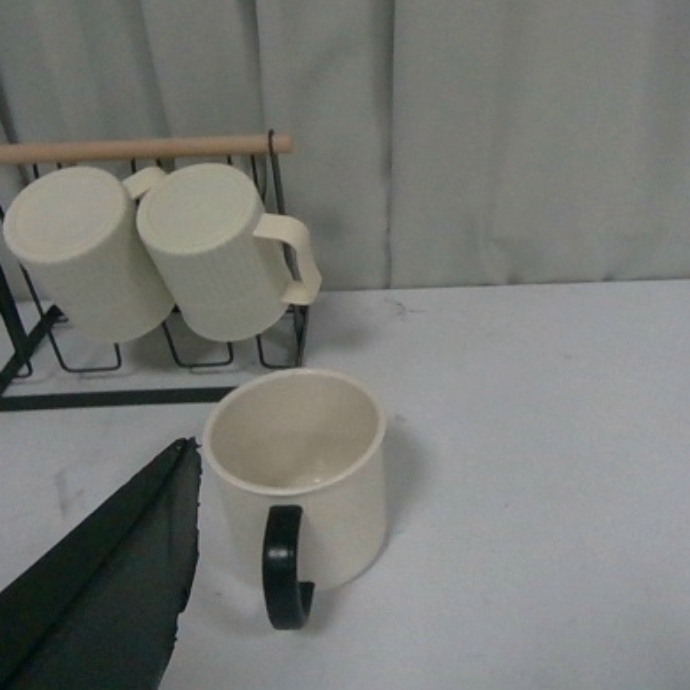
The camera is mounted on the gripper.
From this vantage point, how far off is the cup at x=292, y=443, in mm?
429 mm
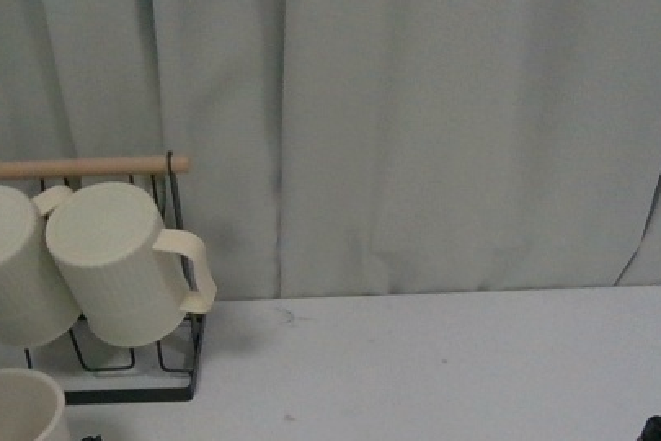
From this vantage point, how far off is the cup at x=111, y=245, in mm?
416 mm
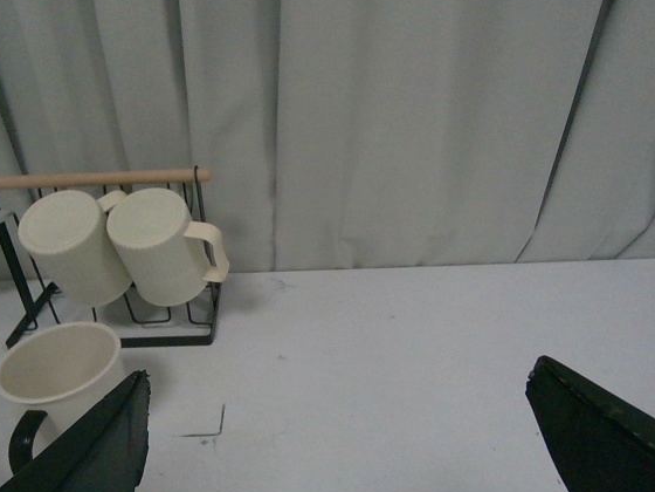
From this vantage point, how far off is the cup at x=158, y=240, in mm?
412 mm
